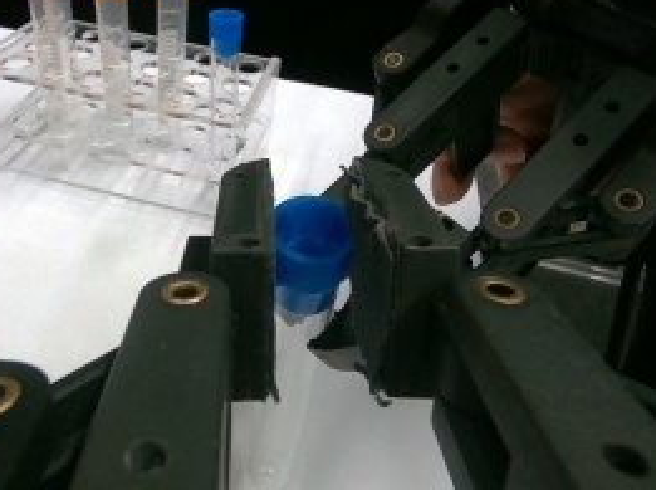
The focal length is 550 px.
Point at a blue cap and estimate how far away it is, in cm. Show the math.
Pixel: (312, 229)
Endpoints: (312, 197), (312, 312)
Span in pixels = 312 - 197 = 115 px
Physical span ≈ 2.1 cm
Depth = focal length × physical span / span in pixels = 550 × 2.1 / 115 = 10.0 cm
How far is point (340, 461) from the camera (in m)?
0.216
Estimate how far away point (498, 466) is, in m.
0.065
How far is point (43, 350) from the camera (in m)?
0.240
